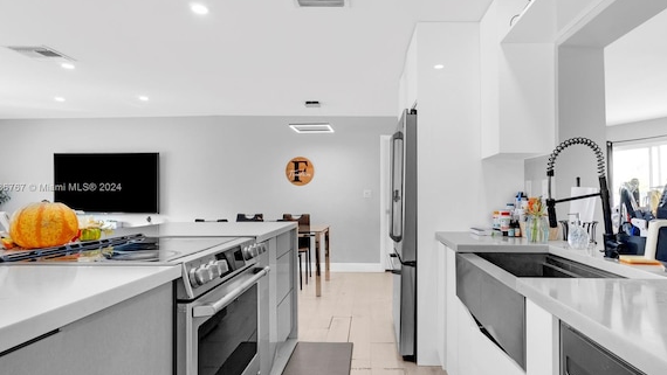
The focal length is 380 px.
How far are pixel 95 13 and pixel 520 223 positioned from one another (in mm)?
3243

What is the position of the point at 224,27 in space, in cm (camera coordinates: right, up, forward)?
(-84, 123, 292)

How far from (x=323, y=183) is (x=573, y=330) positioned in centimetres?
541

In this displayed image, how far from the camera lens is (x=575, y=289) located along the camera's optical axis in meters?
0.90

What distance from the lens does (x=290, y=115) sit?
6.14 metres

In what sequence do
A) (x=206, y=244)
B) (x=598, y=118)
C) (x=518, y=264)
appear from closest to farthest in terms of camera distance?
(x=206, y=244) < (x=518, y=264) < (x=598, y=118)

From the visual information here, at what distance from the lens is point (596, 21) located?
2.00 metres

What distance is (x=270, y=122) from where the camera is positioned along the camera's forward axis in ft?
20.5

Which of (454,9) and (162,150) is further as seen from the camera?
(162,150)

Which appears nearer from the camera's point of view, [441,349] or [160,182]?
[441,349]

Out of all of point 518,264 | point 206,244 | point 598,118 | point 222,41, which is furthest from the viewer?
point 222,41

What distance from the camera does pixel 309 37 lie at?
308cm

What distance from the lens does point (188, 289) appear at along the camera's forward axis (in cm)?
111

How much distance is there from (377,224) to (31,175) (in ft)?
19.4

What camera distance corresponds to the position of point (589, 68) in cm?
235

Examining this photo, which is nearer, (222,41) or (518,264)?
(518,264)

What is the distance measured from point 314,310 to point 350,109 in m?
3.05

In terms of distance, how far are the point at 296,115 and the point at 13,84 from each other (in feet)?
11.6

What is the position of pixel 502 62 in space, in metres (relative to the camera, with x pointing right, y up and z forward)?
(1.05, 0.78, 2.30)

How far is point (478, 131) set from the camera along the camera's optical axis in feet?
8.48

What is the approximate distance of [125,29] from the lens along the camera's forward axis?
2.99 meters

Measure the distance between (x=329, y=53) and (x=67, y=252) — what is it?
2703 millimetres

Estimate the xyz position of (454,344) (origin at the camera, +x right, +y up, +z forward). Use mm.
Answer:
(673, -870, 2058)
